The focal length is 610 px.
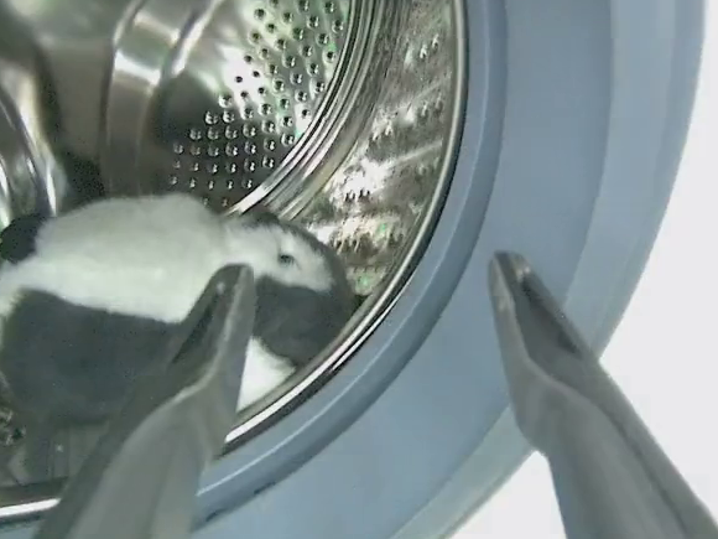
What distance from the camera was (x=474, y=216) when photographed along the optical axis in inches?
8.21

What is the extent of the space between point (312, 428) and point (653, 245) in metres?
0.14

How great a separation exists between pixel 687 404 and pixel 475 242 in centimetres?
10.8

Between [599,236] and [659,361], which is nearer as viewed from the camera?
[599,236]

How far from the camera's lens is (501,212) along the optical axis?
0.20 m

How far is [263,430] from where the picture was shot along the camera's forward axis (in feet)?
0.81

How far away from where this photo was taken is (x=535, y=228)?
0.614 feet

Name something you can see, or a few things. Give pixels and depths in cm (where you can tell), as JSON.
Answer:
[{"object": "grey door seal", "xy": [558, 109], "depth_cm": 16.5}, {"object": "plush laundry", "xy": [138, 285]}]

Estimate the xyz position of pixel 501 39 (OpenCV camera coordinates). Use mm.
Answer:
(40, -65, 172)

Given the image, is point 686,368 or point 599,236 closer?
point 599,236

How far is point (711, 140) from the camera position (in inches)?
6.71

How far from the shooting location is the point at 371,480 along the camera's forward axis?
21.2 centimetres

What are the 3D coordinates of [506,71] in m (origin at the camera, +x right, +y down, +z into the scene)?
(0.043, -0.058, 0.177)

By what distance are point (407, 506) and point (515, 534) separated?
0.198ft

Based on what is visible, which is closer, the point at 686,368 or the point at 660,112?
the point at 660,112

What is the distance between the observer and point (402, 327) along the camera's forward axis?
0.23m

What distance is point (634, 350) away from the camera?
0.693 feet

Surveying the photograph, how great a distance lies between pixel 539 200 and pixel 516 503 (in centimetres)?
12.2
